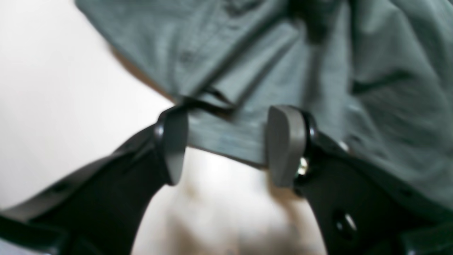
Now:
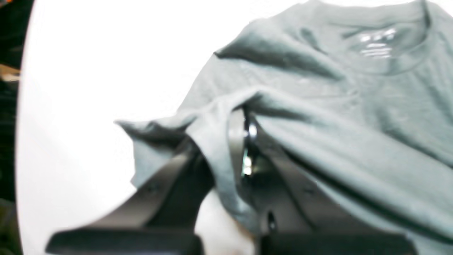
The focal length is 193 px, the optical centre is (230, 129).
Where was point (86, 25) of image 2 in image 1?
out of view
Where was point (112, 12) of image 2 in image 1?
out of view
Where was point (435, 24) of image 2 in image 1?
out of view
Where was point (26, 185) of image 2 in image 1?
out of view
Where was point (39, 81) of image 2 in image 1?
out of view
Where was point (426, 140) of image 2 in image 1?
out of view
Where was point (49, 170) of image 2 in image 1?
out of view
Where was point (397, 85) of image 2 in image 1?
out of view
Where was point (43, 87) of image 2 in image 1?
out of view
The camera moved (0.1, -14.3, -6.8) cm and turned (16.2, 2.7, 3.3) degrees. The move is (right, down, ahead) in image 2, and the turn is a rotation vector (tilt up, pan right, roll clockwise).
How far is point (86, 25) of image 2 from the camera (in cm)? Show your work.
Same point in image 1: out of view, so can't triangulate
Depth by eye ≈ 27.3 cm
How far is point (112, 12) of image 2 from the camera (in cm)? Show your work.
Same point in image 1: out of view, so can't triangulate
Depth by eye ≈ 27.1 cm
